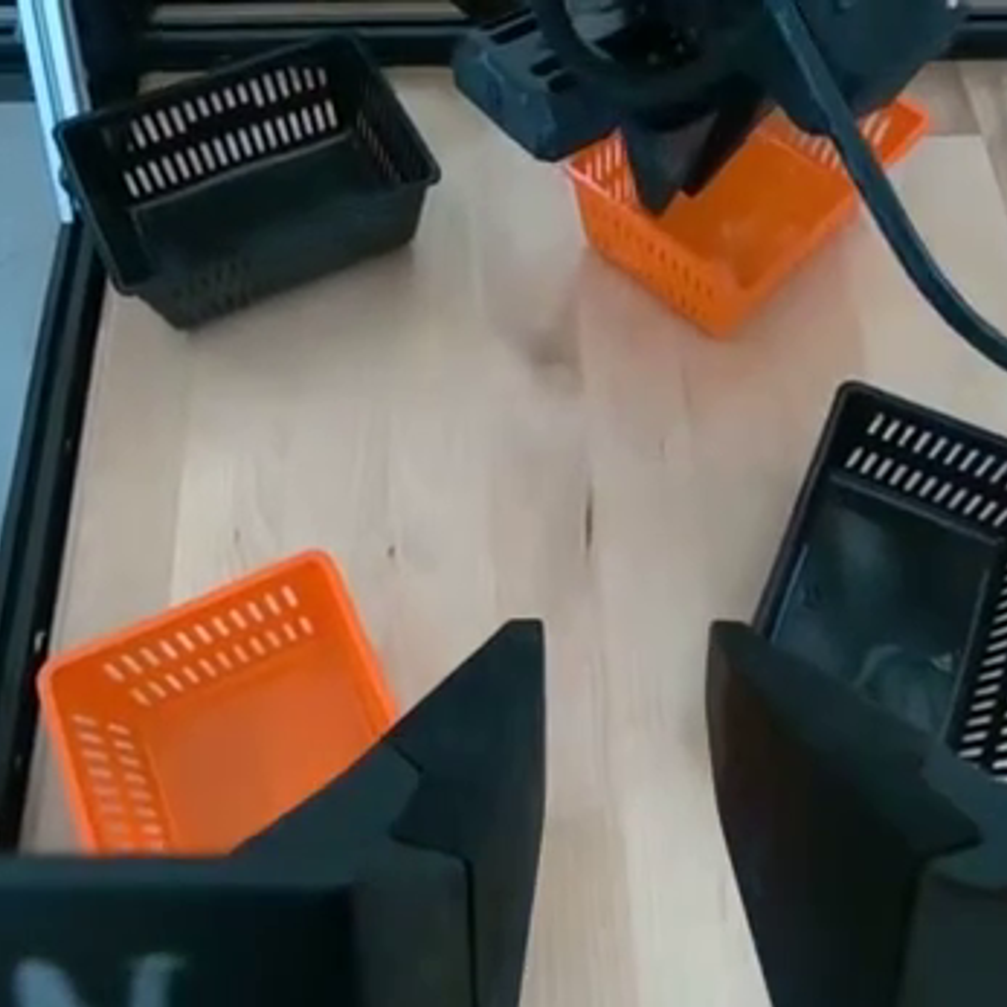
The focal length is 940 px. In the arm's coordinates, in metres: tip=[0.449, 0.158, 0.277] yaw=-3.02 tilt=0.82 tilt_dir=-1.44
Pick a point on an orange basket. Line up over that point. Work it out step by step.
Orange basket: pixel (216, 709)
Going straight down, the gripper lands at: (560, 898)
Gap right in the picture ≈ -0.139 m
Gap up in the picture ≈ 0.071 m
Picture right, in the arm's axes = (cos(yaw), sin(yaw)) = (cos(-3.02), sin(-3.02)) = (-0.993, -0.121)
Picture up, in the arm's axes = (-sin(yaw), cos(yaw)) = (0.121, -0.993)
Move = gap right × picture right + gap up × picture up = -0.139 × (-0.993, -0.121) + 0.071 × (0.121, -0.993) = (0.147, -0.054) m
New position = tip + move = (0.449, 0.158) + (0.147, -0.054) = (0.596, 0.104) m
Distance to move = √(0.147² + (-0.054)²) = 0.157 m
Lined up already (within 0.02 m)? 0.157 ≥ 0.02, so no
